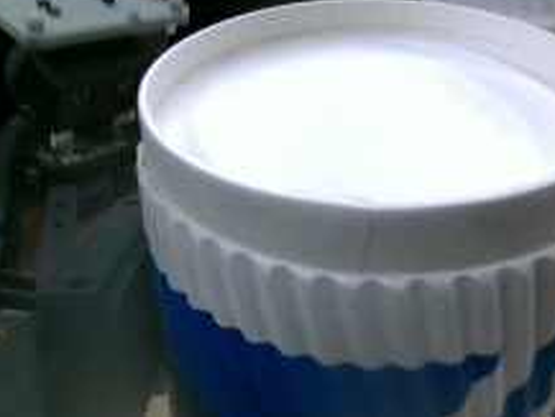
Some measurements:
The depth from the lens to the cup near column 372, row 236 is 2 inches.
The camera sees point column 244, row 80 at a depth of 3 inches.
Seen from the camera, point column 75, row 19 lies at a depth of 8 inches.
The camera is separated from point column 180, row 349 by 3 inches.
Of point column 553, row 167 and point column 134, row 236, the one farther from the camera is point column 134, row 236.
